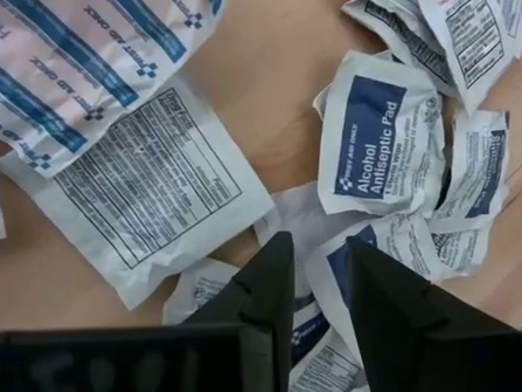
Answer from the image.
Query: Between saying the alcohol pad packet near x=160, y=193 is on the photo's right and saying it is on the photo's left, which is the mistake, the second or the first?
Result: The first.
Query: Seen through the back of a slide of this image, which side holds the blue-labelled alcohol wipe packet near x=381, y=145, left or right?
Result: Left.
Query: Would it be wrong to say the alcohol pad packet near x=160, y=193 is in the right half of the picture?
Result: Yes.
